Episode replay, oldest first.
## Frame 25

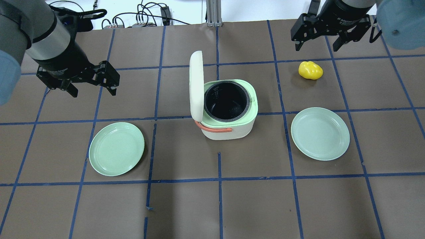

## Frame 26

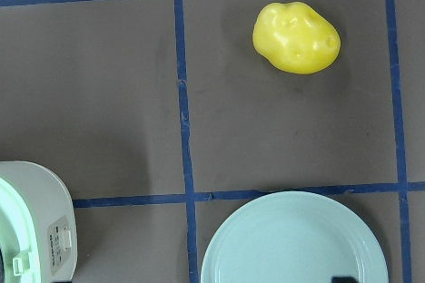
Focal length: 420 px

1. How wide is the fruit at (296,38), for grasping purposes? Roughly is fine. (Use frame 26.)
9 cm
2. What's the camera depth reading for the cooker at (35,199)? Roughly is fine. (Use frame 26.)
35 cm
